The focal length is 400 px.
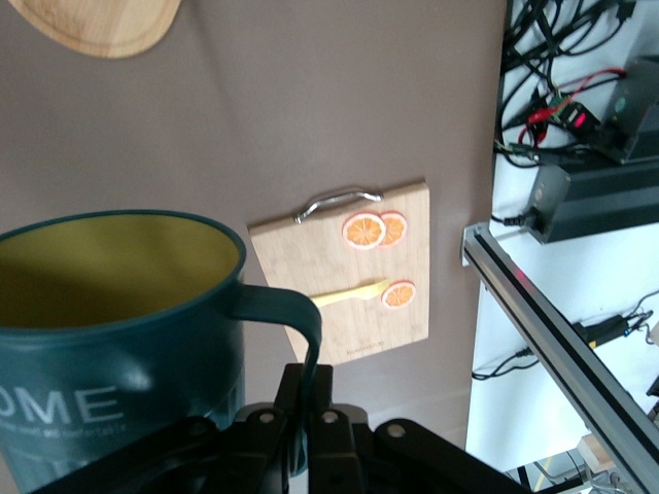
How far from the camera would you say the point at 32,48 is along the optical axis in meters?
0.342

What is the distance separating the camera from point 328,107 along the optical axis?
43.6cm

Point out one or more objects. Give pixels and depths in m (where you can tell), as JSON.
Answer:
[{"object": "cutting board", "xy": [345, 273], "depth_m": 0.579}, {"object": "table", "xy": [309, 113], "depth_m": 0.435}, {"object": "mug", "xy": [113, 319]}, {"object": "orange slices", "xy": [371, 230], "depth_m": 0.530}]

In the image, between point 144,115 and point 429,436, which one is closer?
point 429,436

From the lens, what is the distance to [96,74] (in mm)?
365

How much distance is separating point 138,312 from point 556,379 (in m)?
0.445

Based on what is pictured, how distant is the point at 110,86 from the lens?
37.4 centimetres

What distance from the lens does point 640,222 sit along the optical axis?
0.605 meters

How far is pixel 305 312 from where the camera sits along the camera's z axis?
0.131 meters

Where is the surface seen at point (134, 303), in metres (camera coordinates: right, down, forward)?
(-0.086, 0.022, 0.172)

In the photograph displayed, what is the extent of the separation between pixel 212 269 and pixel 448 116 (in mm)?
405

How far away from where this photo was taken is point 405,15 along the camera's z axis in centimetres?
39.5

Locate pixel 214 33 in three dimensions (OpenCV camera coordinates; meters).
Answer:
(-0.109, -0.202, 0.367)

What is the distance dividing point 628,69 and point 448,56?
0.250m

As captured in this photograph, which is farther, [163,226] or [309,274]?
[309,274]

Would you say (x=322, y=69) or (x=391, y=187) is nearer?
(x=322, y=69)

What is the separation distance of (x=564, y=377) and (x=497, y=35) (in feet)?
1.236

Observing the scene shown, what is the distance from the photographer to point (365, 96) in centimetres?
43.7
